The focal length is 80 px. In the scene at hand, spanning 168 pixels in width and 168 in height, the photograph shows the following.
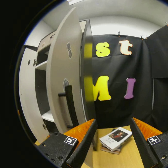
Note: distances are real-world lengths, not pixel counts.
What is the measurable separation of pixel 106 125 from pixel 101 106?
0.316 m

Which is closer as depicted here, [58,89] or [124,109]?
[58,89]

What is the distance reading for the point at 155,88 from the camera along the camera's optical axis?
2.000 feet

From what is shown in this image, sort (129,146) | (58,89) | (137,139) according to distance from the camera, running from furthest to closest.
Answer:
(129,146), (58,89), (137,139)

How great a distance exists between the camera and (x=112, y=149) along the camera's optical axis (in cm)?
28.7

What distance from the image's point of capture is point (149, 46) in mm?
617

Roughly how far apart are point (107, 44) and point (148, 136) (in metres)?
1.084

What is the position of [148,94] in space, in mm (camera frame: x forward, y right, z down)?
(688, 761, 135)

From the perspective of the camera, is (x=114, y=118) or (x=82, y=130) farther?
(x=114, y=118)

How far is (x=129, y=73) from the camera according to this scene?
0.789m

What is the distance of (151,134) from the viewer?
0.048 m

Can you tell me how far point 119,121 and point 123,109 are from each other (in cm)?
19.9

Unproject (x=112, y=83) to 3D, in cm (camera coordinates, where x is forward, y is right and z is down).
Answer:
(83.5, 32.5, -0.9)

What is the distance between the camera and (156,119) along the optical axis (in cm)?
51.5

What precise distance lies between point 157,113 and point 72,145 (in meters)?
1.023

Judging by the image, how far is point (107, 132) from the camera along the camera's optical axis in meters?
0.609

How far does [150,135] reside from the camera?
0.048 metres

